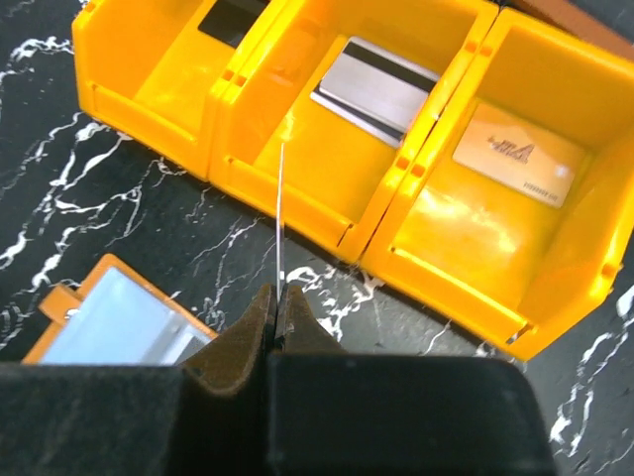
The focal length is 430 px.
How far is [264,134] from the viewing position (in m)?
0.321

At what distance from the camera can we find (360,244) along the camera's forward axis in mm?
272

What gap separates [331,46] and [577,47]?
175mm

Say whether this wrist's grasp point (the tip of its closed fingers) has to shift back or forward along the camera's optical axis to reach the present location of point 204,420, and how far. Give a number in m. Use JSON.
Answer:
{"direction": "back", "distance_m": 0.105}

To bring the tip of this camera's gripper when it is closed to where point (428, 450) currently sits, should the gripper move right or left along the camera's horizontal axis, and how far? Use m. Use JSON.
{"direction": "right", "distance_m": 0.021}

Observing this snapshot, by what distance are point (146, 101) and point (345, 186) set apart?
180mm

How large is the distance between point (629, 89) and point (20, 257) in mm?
437

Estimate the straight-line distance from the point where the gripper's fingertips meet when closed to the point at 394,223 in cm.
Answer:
12.4

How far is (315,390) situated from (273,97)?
0.295m

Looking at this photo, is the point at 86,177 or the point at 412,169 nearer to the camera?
the point at 412,169

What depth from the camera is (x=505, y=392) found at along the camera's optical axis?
3.3 centimetres

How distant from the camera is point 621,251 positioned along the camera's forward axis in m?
0.230

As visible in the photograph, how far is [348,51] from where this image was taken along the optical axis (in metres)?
0.348

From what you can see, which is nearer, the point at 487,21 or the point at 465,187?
the point at 487,21

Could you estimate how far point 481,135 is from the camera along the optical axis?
1.071 ft

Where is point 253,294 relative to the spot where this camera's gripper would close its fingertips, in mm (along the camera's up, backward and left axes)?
(-22, -164, 34)

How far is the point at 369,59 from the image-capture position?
346 mm

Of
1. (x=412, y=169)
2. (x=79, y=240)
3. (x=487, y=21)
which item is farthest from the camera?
(x=79, y=240)

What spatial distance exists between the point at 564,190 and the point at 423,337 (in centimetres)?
14.8

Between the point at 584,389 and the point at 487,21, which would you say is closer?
the point at 487,21

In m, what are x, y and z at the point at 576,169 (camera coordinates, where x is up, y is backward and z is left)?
(0.050, -0.318, -0.189)

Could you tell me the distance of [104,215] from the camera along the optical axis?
0.331 meters

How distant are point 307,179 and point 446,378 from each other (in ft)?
0.983

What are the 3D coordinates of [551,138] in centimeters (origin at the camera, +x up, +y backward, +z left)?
(7.4, -32.4, -17.4)

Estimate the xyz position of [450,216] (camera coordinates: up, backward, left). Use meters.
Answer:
(0.015, -0.316, -0.096)

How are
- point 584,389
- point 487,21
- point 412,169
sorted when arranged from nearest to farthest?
point 412,169, point 487,21, point 584,389

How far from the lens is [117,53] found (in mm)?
313
